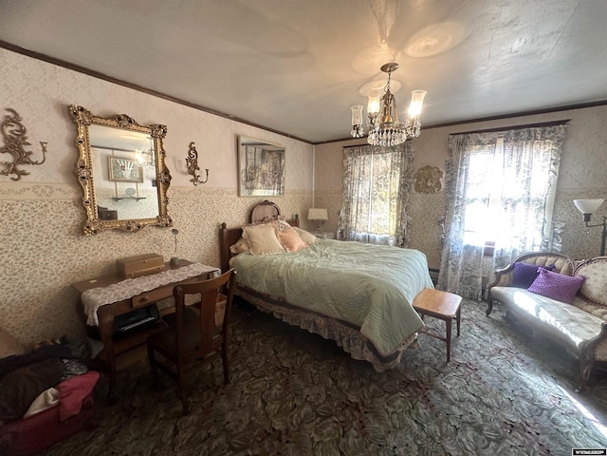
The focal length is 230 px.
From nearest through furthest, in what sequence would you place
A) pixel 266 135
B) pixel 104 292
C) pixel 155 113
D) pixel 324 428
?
pixel 324 428, pixel 104 292, pixel 155 113, pixel 266 135

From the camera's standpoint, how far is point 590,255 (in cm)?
290

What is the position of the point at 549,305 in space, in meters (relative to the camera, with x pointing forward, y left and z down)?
(2.26, -2.42, 0.76)

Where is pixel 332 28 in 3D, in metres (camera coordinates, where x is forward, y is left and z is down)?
(1.49, -0.19, -1.29)

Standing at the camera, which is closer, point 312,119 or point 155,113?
point 155,113

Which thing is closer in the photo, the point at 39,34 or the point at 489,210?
the point at 39,34

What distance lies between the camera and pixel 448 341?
2.08 m

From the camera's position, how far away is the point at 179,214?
2740mm

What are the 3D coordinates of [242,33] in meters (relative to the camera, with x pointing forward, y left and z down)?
(1.56, 0.41, -1.31)

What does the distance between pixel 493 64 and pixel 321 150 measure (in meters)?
3.23

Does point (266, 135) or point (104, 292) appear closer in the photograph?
point (104, 292)

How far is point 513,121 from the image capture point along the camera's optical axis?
10.4 feet

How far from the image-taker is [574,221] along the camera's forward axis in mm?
2955

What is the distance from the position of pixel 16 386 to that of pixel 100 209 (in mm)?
1336

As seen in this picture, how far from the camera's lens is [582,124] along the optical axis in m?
2.85

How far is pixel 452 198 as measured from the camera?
357cm

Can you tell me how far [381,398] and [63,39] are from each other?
137 inches

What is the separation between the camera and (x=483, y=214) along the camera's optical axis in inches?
135

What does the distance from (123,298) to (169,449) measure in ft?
3.40

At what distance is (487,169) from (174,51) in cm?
405

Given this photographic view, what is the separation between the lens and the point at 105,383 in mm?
1883

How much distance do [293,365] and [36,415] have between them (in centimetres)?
166

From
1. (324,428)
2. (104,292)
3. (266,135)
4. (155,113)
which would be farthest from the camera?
(266,135)
